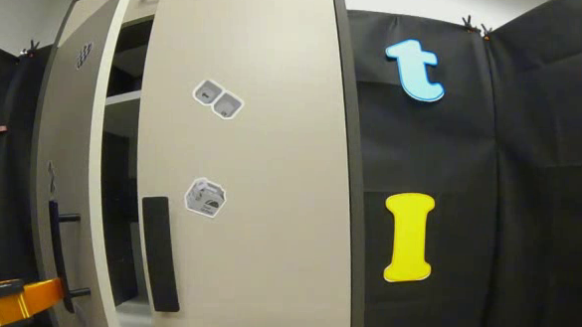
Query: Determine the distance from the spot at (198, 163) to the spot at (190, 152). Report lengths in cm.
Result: 1.8 cm.
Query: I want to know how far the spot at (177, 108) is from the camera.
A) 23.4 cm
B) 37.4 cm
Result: B
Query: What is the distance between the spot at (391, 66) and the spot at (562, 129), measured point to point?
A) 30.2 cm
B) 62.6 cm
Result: B
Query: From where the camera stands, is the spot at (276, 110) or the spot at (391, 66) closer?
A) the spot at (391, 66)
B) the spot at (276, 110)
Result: B
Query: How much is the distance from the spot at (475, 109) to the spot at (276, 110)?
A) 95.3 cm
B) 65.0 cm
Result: A
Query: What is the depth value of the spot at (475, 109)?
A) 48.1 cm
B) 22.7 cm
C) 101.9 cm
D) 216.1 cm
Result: C
